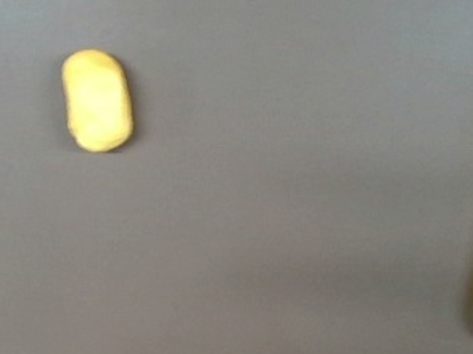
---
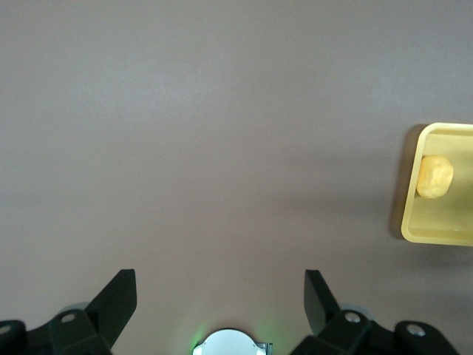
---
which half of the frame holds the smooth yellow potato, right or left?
right
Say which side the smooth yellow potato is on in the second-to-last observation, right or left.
left
